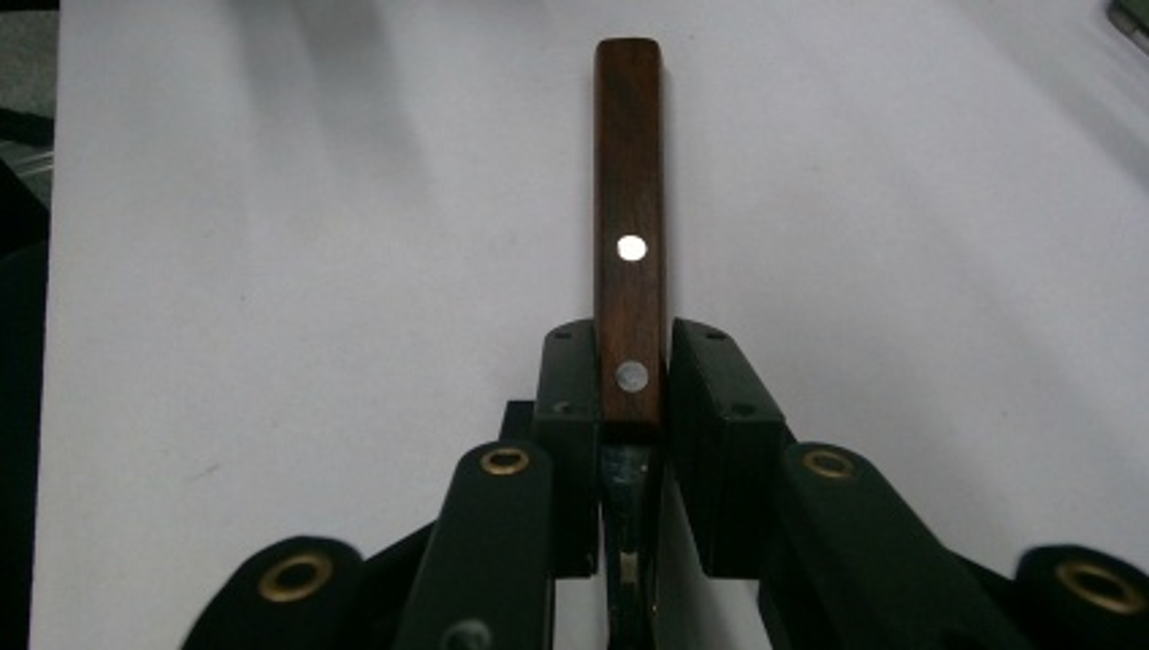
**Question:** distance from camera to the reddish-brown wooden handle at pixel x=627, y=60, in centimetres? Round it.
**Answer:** 12

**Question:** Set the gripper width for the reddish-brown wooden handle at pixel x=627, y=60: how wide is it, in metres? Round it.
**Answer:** 0.01

